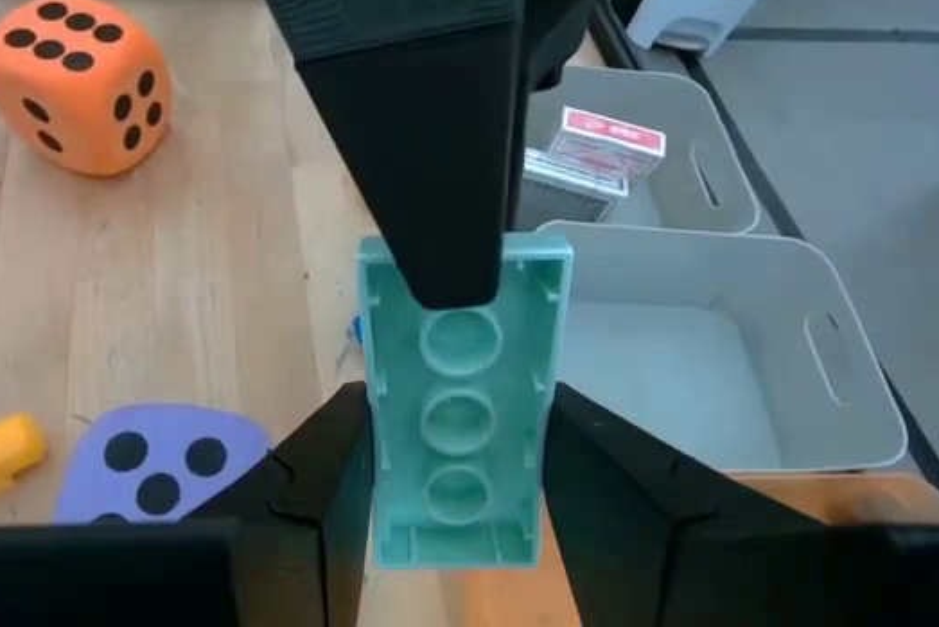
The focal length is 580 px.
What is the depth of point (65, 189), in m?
0.38
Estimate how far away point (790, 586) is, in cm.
4.4
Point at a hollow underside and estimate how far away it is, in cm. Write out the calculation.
Position in the image: (458, 412)
Edges: (368, 401), (552, 401)
Size in the image = 552 − 368 = 184 px
Physical size ≈ 3.0 cm
Depth = focal length × physical size ÷ size in the image = 580 × 3.0 ÷ 184 = 9.5 cm
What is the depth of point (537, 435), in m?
0.10
